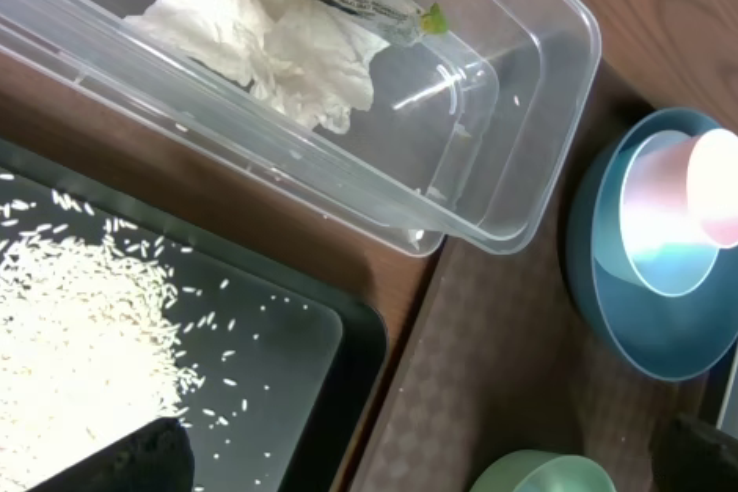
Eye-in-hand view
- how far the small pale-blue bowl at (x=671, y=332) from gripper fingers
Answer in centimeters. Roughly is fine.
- 38 cm
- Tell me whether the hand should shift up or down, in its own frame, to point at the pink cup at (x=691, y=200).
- Down
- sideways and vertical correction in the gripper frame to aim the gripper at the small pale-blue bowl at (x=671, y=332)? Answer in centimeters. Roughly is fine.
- 21 cm right; 16 cm down
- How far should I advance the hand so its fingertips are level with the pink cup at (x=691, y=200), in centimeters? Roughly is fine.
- 23 cm
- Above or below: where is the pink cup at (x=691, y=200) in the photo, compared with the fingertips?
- Above
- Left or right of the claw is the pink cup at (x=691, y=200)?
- Right
